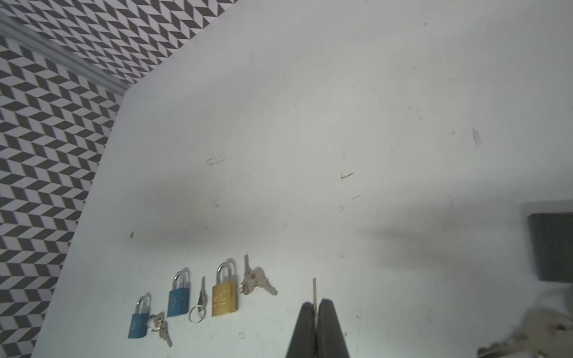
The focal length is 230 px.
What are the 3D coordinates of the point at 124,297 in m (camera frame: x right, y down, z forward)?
(-0.228, 0.159, 0.351)

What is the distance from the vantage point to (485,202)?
0.370 feet

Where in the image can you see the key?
(314, 291)

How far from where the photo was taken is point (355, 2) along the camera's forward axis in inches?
8.97

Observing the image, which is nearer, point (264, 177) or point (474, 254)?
point (474, 254)

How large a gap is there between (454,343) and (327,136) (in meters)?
0.154

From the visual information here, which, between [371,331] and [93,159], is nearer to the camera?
[371,331]

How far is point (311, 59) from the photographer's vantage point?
24.5 centimetres

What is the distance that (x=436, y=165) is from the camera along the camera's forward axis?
0.134 meters

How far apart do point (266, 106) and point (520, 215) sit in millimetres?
236

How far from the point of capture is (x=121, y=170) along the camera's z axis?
1.776 feet

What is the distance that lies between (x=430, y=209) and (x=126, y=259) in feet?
1.418

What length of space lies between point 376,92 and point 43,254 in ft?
2.679

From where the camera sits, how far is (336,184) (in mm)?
178

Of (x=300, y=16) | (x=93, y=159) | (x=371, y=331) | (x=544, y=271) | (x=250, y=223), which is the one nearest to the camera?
(x=544, y=271)

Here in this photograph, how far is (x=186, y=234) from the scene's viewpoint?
0.297 metres

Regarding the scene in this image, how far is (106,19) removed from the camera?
562 millimetres

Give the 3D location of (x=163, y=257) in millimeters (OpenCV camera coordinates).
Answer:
(-156, 97, 316)
